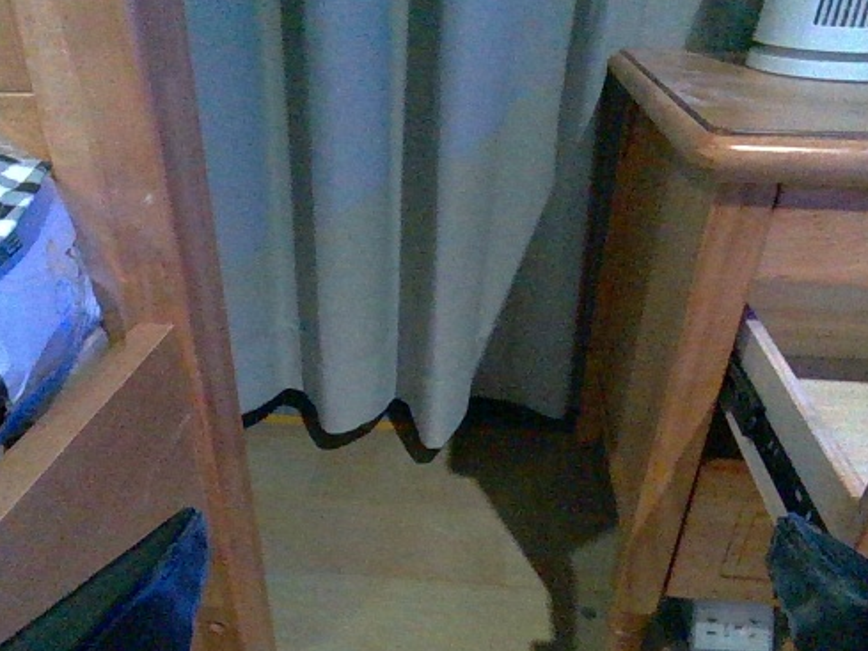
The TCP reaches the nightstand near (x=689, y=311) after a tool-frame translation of 16.7 centimeters right, 11.6 centimeters down and 34.8 centimeters forward.
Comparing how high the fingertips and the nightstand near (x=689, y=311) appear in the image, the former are lower.
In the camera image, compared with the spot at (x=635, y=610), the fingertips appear higher.
